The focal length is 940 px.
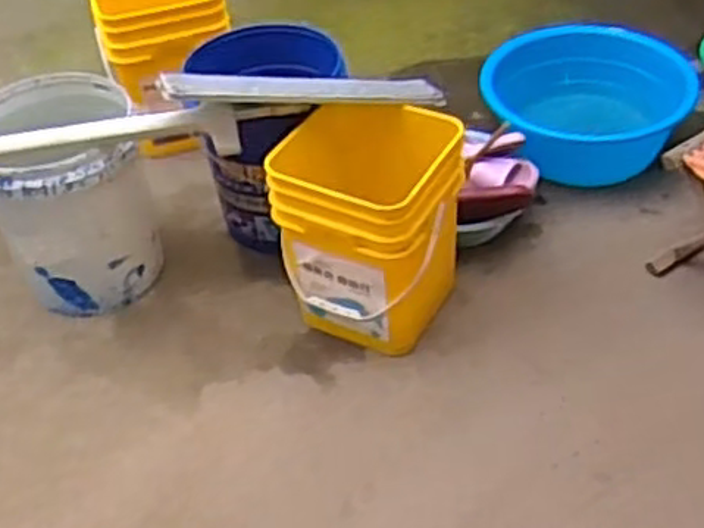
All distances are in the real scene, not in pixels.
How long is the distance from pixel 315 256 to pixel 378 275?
114mm

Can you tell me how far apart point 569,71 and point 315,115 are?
0.583m

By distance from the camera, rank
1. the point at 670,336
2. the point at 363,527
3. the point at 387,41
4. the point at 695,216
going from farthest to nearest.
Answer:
the point at 387,41 > the point at 695,216 > the point at 670,336 > the point at 363,527

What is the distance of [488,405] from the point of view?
4.965 feet

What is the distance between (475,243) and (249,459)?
61.5cm

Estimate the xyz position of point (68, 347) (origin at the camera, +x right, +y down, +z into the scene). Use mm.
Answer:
(-500, 148, 1697)

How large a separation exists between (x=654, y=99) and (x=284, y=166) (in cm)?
74.7

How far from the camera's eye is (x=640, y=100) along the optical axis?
1760 mm

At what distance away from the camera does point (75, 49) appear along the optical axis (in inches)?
92.17

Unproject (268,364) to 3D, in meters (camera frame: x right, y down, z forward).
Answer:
(-0.142, 0.170, 1.615)

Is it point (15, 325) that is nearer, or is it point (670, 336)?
point (670, 336)

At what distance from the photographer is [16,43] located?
2364 mm

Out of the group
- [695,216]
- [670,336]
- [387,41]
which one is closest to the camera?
[670,336]

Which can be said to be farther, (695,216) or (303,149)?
(695,216)

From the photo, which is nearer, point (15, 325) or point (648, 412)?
point (648, 412)

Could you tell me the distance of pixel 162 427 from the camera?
154.4 centimetres

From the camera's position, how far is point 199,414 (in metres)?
1.557

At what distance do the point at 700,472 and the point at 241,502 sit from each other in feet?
2.259

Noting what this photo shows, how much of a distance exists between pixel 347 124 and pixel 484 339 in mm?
440

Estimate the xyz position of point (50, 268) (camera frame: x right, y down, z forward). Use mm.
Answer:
(-522, 7, 1664)

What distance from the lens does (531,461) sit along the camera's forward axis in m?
1.409

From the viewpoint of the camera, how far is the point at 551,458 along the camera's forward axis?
1.410 m

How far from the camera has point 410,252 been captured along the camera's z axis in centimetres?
145.5
